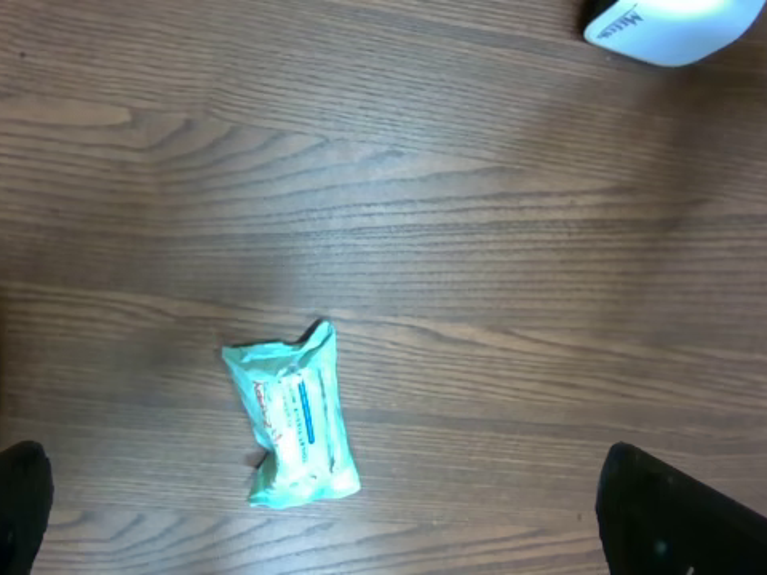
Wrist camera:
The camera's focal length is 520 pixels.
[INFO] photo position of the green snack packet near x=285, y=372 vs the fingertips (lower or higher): Higher
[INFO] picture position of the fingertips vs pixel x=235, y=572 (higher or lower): Higher
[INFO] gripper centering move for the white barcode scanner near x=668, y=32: Right by 23.3 centimeters and up by 7.5 centimeters
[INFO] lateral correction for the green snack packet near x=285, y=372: Left
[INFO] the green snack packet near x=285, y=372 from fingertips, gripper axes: Left by 2.2 centimeters, down by 13.2 centimeters and forward by 21.8 centimeters
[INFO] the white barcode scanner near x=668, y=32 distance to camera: 34.1 centimeters
